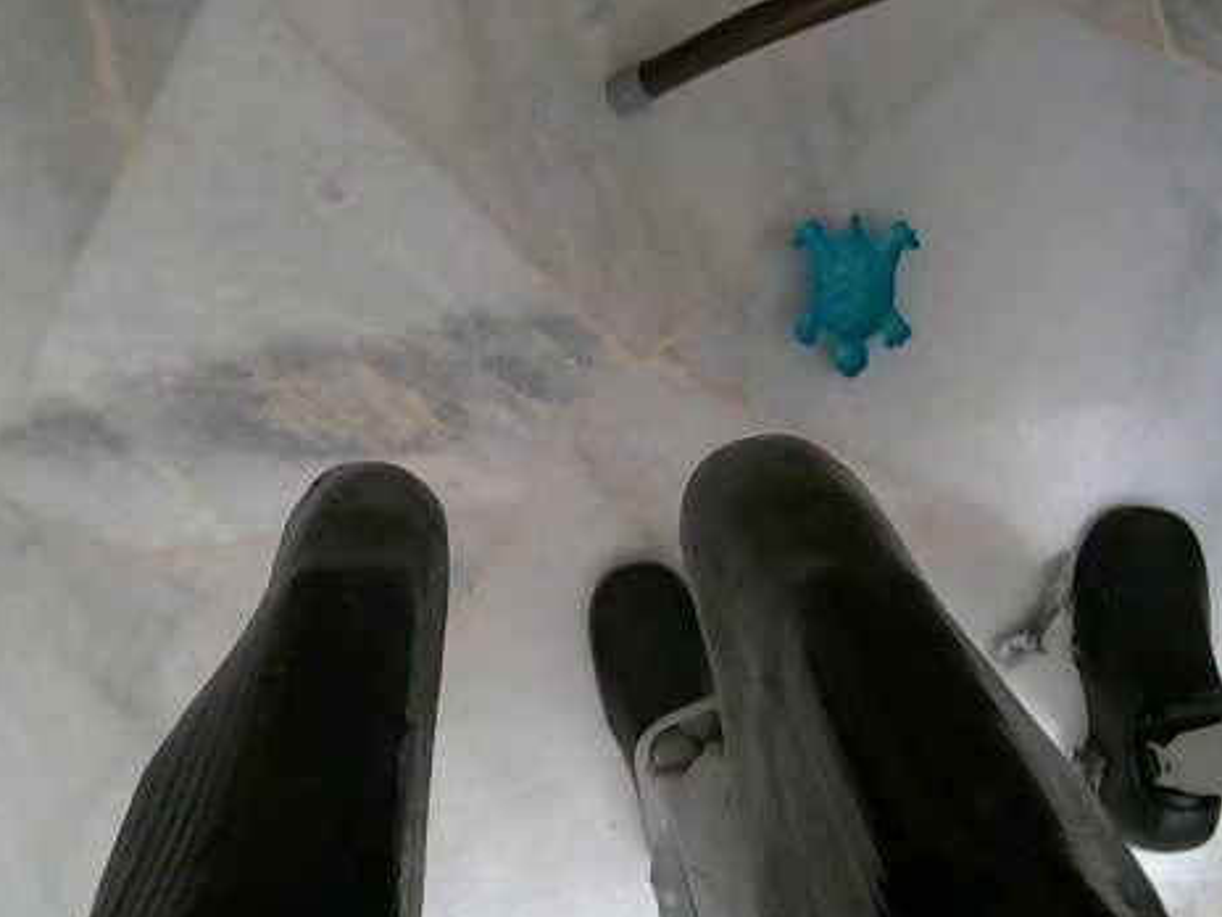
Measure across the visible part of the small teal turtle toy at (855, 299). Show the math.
Real size ≈ 8.9 cm
Edge pixels: (855, 217), (855, 375)
Size in the image = 375 - 217 = 158 px
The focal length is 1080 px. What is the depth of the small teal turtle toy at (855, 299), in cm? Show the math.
Depth = focal length * real size / size in the image = 1080 * 8.9 / 158 = 60.8 cm
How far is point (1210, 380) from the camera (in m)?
0.599
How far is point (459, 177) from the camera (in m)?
0.627
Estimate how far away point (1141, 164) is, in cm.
59.8
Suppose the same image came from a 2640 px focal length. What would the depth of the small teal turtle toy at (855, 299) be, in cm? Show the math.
Depth = focal length * real size / size in the image = 2640 * 8.9 / 158 = 148.7 cm
